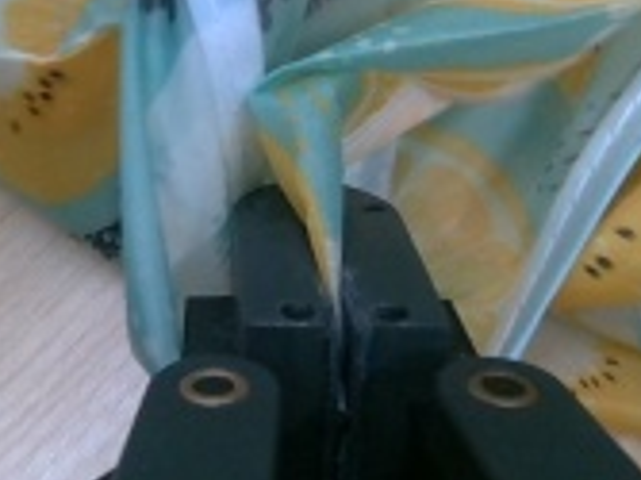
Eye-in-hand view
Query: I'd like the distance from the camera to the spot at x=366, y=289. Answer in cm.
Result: 8.6 cm
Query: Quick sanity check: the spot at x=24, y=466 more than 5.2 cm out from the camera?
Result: Yes
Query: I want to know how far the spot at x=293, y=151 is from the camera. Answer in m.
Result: 0.098 m
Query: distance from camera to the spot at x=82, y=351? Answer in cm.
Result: 12.9 cm
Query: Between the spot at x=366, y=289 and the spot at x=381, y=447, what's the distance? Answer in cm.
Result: 1.5 cm
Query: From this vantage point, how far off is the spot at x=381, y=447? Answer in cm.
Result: 8.2 cm
